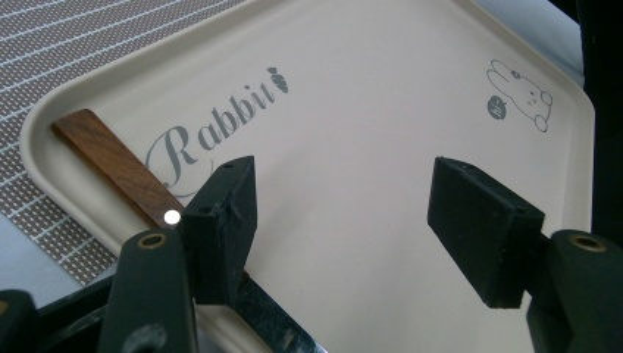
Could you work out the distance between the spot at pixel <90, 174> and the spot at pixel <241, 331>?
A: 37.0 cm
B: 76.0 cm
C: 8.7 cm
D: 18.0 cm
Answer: C: 8.7 cm
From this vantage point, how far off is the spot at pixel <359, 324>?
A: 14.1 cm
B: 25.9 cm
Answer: A: 14.1 cm
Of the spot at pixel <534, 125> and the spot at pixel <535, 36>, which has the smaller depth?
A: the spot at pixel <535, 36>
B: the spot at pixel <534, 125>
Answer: B: the spot at pixel <534, 125>
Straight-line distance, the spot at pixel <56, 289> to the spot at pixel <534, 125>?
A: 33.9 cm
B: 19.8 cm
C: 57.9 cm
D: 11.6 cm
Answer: A: 33.9 cm
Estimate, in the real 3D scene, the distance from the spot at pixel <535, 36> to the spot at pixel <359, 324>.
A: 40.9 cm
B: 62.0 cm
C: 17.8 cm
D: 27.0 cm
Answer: A: 40.9 cm
